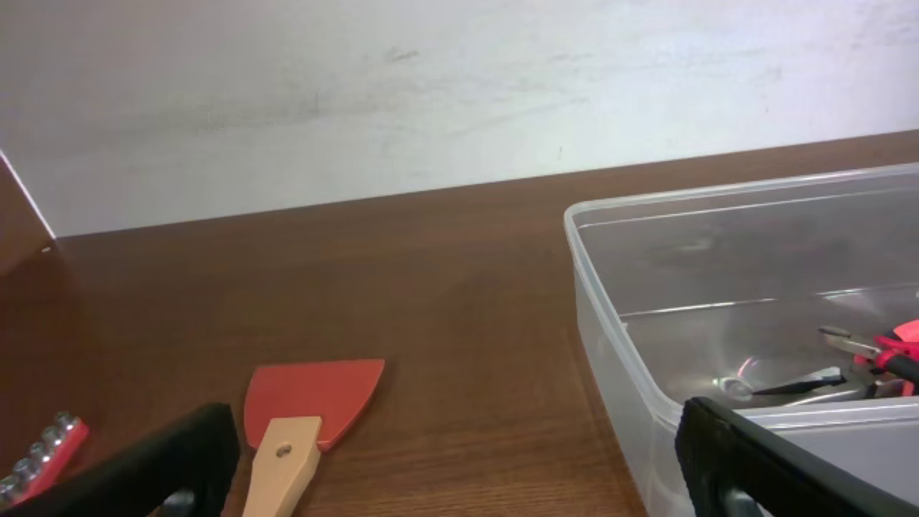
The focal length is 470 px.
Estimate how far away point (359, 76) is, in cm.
54.7
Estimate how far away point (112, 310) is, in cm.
46.3
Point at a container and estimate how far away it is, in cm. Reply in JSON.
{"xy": [720, 267], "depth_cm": 34.6}
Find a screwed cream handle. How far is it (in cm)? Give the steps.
Location: (285, 461)
Edge pixels: (253, 461), (314, 473)
Apparent size = √((314 - 253)² + (473 - 461)²) = 62 px
Real size ≈ 3.6 cm
Depth = focal length · real size / apparent size = 470 · 3.6 / 62 = 27.3 cm
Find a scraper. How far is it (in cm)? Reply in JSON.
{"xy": [308, 397], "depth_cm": 31.3}
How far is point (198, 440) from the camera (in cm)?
8.2
